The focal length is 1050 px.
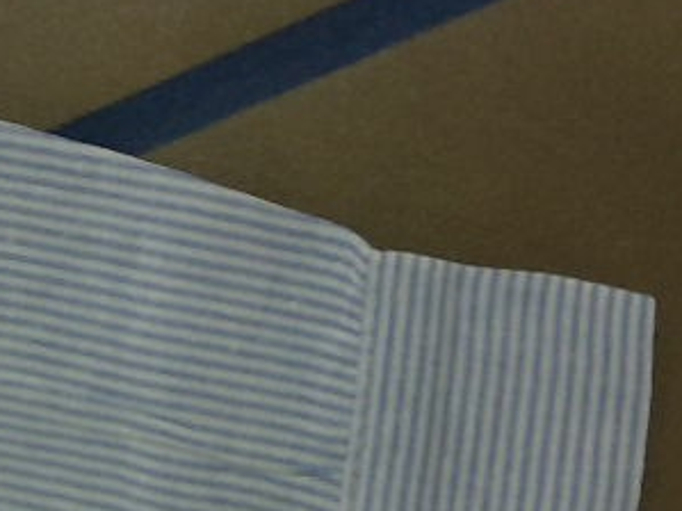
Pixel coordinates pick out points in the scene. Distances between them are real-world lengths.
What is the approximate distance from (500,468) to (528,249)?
0.04 meters

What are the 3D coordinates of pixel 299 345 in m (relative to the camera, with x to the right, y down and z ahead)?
(-0.007, 0.015, 0.171)

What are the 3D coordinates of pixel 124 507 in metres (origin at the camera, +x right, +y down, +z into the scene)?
(-0.035, 0.042, 0.170)

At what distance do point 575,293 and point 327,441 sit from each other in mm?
45

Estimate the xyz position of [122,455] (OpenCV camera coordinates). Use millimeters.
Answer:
(-36, 33, 171)

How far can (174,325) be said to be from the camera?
17.1 cm

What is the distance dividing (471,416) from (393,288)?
0.93 inches

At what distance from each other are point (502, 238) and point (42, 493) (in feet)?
0.29

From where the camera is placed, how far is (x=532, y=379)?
0.561ft

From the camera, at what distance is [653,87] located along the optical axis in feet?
0.58

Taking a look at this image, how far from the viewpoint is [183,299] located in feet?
0.56

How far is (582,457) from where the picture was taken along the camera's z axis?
170 mm

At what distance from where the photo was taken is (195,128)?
179mm

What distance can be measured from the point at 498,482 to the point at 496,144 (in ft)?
0.18

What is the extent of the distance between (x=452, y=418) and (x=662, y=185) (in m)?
0.05

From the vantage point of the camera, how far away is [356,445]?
17.0 centimetres

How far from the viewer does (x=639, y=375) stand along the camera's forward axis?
0.17 m

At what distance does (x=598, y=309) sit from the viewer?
172 millimetres
